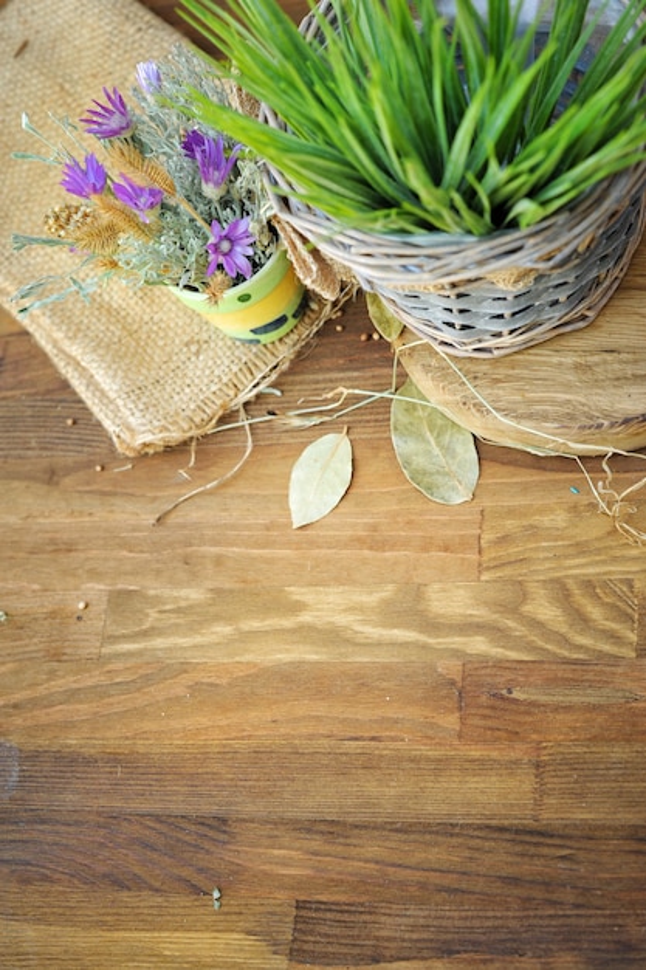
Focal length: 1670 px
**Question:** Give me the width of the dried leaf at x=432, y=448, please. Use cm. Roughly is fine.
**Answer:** The true width of the dried leaf at x=432, y=448 is 5 centimetres.

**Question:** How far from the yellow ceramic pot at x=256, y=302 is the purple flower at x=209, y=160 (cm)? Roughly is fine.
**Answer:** The segment joining the purple flower at x=209, y=160 and the yellow ceramic pot at x=256, y=302 has a length of 10 centimetres.

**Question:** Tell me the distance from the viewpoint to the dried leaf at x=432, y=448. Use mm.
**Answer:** The z-distance from the camera to the dried leaf at x=432, y=448 is 1029 millimetres.

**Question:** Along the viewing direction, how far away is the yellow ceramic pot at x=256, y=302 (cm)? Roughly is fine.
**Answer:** From the viewpoint of this photo, the yellow ceramic pot at x=256, y=302 is 103 centimetres away.

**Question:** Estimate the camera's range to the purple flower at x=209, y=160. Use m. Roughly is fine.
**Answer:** The purple flower at x=209, y=160 is at a depth of 0.96 metres.

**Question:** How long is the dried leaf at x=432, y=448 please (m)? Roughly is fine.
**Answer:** The longest side of the dried leaf at x=432, y=448 is approximately 0.08 metres.

